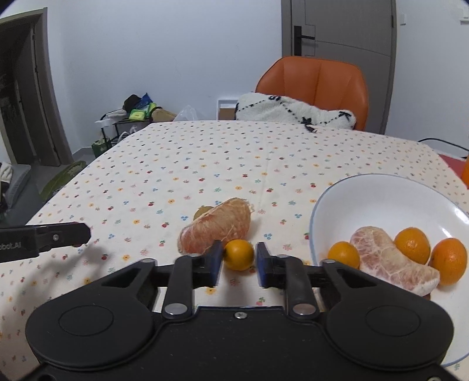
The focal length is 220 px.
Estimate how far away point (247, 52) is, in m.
1.35
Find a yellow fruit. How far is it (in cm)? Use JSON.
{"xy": [411, 241], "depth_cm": 13.1}
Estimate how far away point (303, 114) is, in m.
0.74
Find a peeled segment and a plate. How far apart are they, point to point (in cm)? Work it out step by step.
Peeled segment: pixel (227, 222), depth ≈ 17.5 cm
Plate: pixel (390, 202), depth ≈ 19.5 cm
Gap across the image ≈ 17.0 cm
Depth gap = 19.5 - 17.5 = 2.0 cm
Distance = sqrt(gap across the image^2 + depth gap^2) = sqrt(17.0^2 + 2.0^2) = 17.1 cm
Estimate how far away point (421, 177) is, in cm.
27.1
